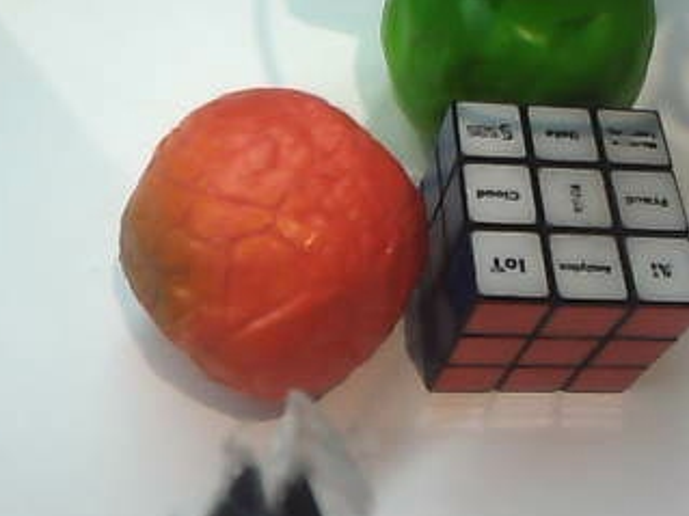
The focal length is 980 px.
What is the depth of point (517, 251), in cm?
22.9
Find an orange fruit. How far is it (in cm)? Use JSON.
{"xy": [271, 225], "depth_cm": 21.1}
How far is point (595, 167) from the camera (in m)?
0.247
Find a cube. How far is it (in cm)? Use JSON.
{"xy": [564, 283], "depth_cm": 22.6}
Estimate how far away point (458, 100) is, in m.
0.271
